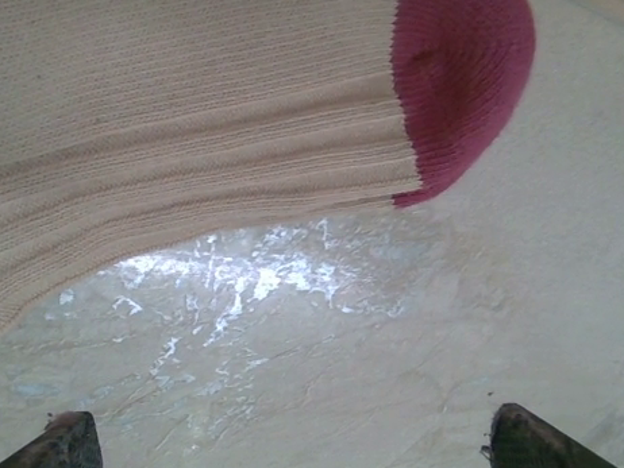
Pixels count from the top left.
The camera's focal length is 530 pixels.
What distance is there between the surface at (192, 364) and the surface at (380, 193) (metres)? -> 0.085 metres.
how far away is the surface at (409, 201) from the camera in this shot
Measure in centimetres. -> 15.9 centimetres.
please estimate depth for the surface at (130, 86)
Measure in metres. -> 0.120 metres.
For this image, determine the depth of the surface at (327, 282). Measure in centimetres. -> 18.0 centimetres.
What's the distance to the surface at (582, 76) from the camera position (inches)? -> 7.1 inches.
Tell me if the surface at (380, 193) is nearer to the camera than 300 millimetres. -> Yes.
